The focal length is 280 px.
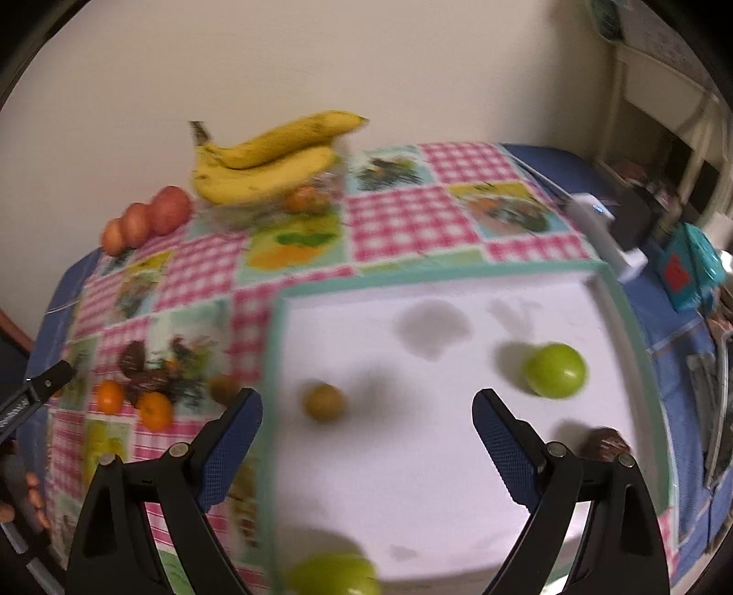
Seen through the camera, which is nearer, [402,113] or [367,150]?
[402,113]

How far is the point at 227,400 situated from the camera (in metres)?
0.192

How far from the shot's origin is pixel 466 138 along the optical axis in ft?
1.227

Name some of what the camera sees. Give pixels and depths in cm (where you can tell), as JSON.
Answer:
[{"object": "green fruit", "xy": [555, 370], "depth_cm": 14.5}, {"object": "tray", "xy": [633, 332]}]

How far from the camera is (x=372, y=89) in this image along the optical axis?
1.010 feet

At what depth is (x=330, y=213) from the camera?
303mm

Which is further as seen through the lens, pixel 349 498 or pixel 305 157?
pixel 305 157

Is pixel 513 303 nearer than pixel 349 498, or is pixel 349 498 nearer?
pixel 349 498

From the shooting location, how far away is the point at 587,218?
232 mm

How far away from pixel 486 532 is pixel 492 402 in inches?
4.63

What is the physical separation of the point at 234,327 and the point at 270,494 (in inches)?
5.93

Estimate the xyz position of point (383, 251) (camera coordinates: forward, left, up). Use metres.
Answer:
(0.252, -0.017, 0.057)

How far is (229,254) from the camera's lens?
0.290 meters

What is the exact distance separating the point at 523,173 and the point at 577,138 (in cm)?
23.2

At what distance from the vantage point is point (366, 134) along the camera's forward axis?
36.6cm

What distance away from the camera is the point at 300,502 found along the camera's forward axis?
0.502 feet

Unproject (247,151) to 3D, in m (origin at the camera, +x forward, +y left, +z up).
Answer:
(0.265, 0.136, 0.189)

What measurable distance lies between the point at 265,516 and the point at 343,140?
377 mm
